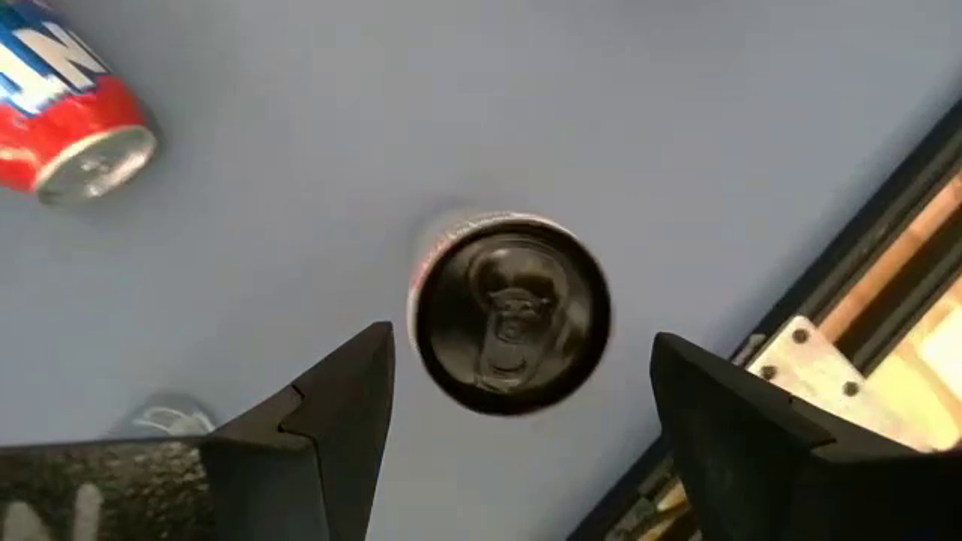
Along the approach axis only, how far from the fingertips to the can at x=78, y=140? 10.5 centimetres
How much left-right adjustment before the fingers are lined up with the can at x=78, y=140? left by 17.5 centimetres
